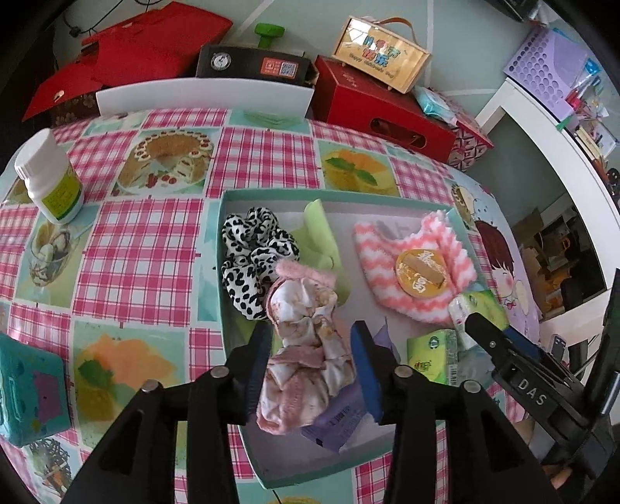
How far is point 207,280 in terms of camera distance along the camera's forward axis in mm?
180

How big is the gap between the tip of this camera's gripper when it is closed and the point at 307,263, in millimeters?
69

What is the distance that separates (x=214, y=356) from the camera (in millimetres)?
158

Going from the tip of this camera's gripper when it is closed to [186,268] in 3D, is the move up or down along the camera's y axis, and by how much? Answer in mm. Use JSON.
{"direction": "up", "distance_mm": 33}

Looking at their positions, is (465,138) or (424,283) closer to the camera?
(424,283)

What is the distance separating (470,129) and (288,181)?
562mm

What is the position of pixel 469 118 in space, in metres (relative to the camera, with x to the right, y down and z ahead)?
(0.489, -0.452, 0.495)

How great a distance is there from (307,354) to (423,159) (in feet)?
1.342

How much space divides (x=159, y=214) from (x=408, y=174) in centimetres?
33.8

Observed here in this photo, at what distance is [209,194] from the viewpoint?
8.41 inches

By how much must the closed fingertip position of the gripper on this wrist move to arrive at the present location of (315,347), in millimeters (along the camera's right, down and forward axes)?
(4, 10, -5)

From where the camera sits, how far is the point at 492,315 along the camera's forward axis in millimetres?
169

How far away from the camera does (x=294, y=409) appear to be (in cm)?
10.7

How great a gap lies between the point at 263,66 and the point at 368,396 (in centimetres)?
42.0

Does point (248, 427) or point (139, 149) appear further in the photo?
point (139, 149)

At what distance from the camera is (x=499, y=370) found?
0.322 feet

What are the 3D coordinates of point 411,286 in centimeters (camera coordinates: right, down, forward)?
(8.9, 1.7, 19.4)

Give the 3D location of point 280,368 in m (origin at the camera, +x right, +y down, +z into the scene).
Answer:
(-0.015, 0.053, 0.116)

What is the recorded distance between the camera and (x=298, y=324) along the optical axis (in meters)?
0.126

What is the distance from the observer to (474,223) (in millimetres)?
339

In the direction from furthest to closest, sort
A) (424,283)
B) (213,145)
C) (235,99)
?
(235,99) → (213,145) → (424,283)

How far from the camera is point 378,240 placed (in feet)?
0.720

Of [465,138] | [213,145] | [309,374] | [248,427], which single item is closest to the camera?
[309,374]

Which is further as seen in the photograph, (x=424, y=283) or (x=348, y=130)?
(x=348, y=130)

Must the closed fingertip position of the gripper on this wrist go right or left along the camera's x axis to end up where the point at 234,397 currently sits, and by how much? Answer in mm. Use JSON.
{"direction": "left", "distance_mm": 25}

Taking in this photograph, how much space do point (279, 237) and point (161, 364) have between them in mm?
135

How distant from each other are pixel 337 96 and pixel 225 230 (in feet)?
1.162
